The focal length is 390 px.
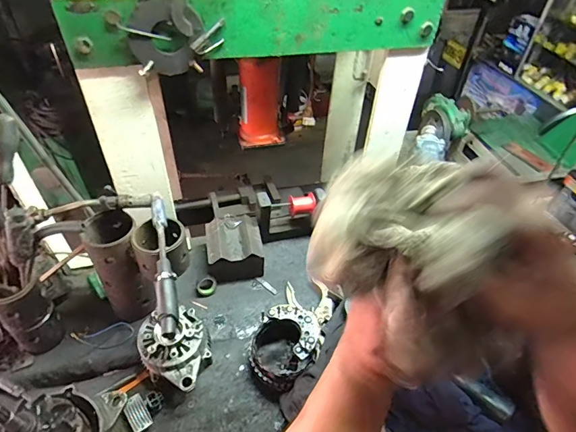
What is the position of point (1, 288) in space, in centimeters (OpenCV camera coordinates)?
(-48.7, 12.3, 65.5)

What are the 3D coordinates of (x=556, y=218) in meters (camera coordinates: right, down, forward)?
(0.736, 0.006, 1.054)

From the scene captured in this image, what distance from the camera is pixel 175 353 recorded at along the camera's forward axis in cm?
67.9

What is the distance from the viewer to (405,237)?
0.245 m

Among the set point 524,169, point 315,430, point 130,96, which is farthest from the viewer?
point 524,169

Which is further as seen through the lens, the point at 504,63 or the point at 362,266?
the point at 504,63

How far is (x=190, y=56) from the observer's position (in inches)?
28.95

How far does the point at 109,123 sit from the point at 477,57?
182.6 centimetres

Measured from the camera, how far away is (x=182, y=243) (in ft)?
2.224

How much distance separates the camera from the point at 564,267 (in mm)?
248

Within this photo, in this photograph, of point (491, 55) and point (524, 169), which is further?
point (491, 55)

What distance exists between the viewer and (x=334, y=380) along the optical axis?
1.009ft

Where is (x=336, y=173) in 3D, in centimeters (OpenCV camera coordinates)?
(19.0, -16.6, 151.7)

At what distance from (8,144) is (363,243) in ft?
2.057

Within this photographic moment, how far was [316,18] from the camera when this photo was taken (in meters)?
0.772

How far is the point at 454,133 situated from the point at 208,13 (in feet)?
2.732

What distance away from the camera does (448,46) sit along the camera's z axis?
2119mm

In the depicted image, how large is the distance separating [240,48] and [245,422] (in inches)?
27.83

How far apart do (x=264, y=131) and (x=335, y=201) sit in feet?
2.878

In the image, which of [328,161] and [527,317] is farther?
[328,161]

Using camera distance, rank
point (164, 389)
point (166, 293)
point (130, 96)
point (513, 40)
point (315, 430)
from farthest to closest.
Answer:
1. point (513, 40)
2. point (130, 96)
3. point (164, 389)
4. point (166, 293)
5. point (315, 430)

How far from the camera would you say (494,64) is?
1.841 m

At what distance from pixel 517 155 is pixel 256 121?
0.966 m
